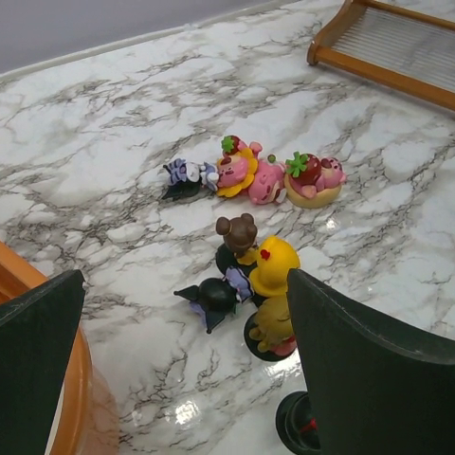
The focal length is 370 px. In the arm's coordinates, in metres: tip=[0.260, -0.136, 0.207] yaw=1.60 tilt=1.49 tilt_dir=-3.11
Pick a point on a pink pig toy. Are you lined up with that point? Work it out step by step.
Pink pig toy: at (266, 190)
Where the gripper would land if it went straight down: (199, 388)
Error right in the image ~ 0.071 m
Error up in the image ~ 0.180 m
Image right, in the arm's axes = (cos(yaw), sin(yaw)) = (cos(1.60), sin(1.60)) = (-0.029, 1.000)
Image up, in the arm's axes = (-sin(yaw), cos(yaw)) = (-1.000, -0.029)
Move = error right * image right + error up * image up = 0.071 * (-0.029, 1.000) + 0.180 * (-1.000, -0.029) = (-0.182, 0.066) m
New position = tip + move = (0.260, -0.136) + (-0.182, 0.066) = (0.078, -0.070) m
Distance to move = sqrt((-0.182)**2 + 0.066**2) = 0.194 m
Lined up (within 0.02 m)? 0.194 >= 0.02, so no
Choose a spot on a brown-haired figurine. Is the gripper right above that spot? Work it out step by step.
Brown-haired figurine: at (239, 231)
Where the gripper would land if it went straight down: (199, 388)
Error right in the image ~ 0.038 m
Error up in the image ~ 0.116 m
Image right, in the arm's axes = (cos(yaw), sin(yaw)) = (cos(1.60), sin(1.60)) = (-0.029, 1.000)
Image up, in the arm's axes = (-sin(yaw), cos(yaw)) = (-1.000, -0.029)
Move = error right * image right + error up * image up = 0.038 * (-0.029, 1.000) + 0.116 * (-1.000, -0.029) = (-0.117, 0.035) m
New position = tip + move = (0.260, -0.136) + (-0.117, 0.035) = (0.143, -0.101) m
Distance to move = sqrt((-0.117)**2 + 0.035**2) = 0.122 m
Lined up (within 0.02 m)? 0.122 >= 0.02, so no
